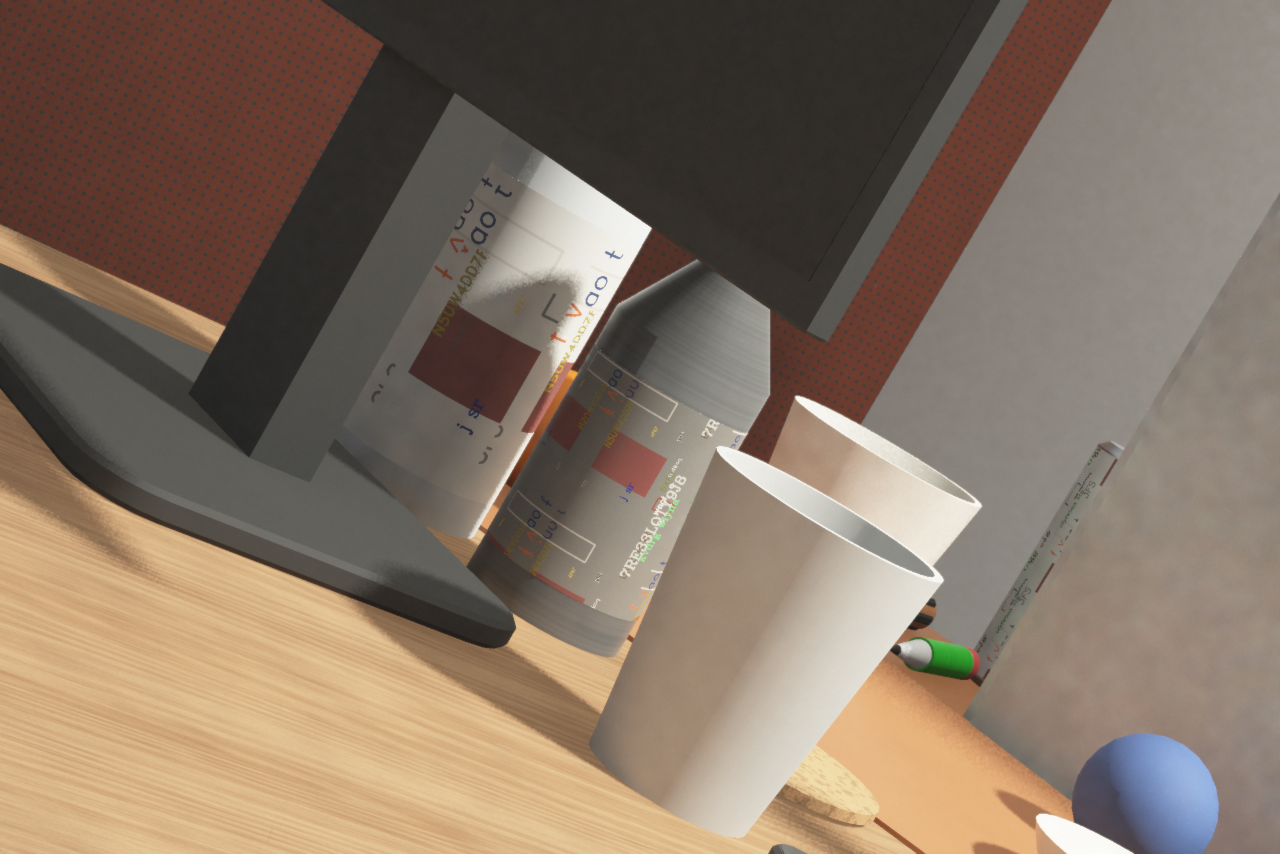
what is distance of the marker at (938, 658) to the camera
Give it in m.
Answer: 1.333 m.
What's the range from the camera to the ball at (1147, 796)? Give it in m.
Answer: 1.105 m.
From the camera's point of view, which is nearer: the cup at (753, 643) or the bottle at (627, 458)?
Answer: The cup.
Give the depth of pixel (1093, 661) relative to the camera. Give it in m.
Answer: 1.247 m.
Which lies at a shorter distance from the camera: pixel (47, 119) or pixel (451, 490)?
Answer: Pixel (451, 490).
Of pixel (518, 590) and pixel (237, 188), which sits deeper in the scene?
Answer: Pixel (237, 188).
Depth of pixel (1190, 760) from the viewer? Give it in m.
Answer: 1.119 m.
